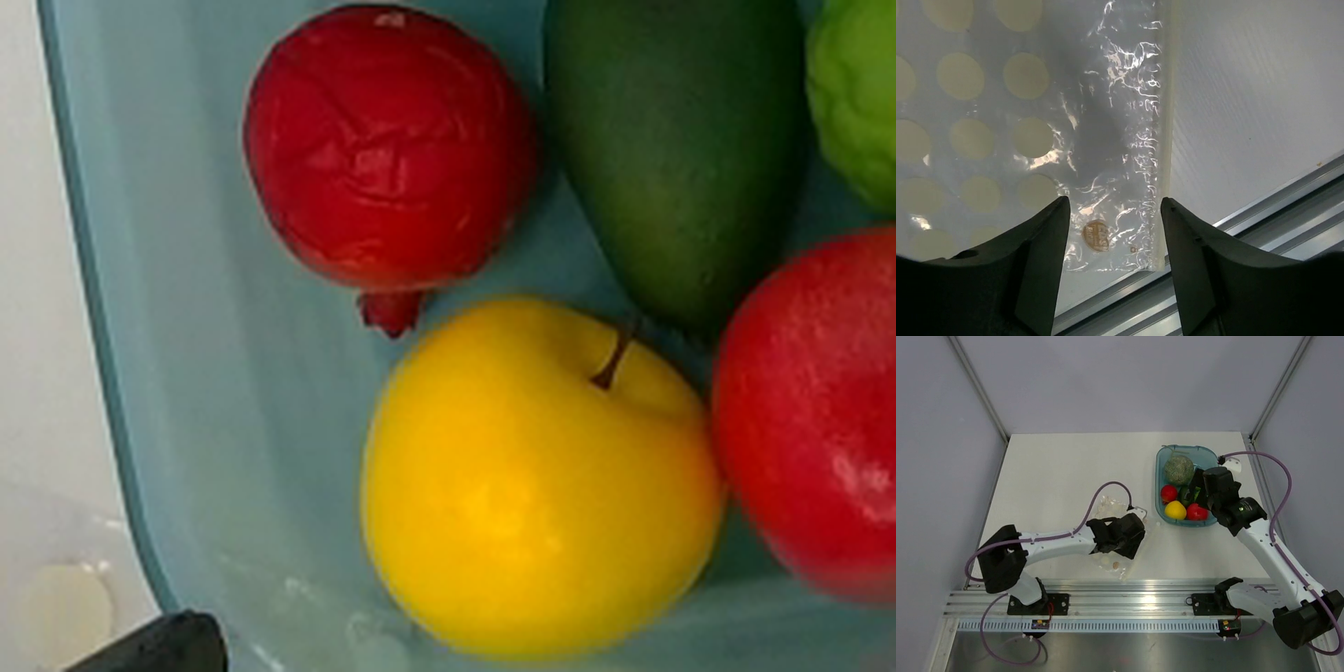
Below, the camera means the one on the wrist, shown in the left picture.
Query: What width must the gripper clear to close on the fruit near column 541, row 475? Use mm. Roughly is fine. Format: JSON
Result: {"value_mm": 77}
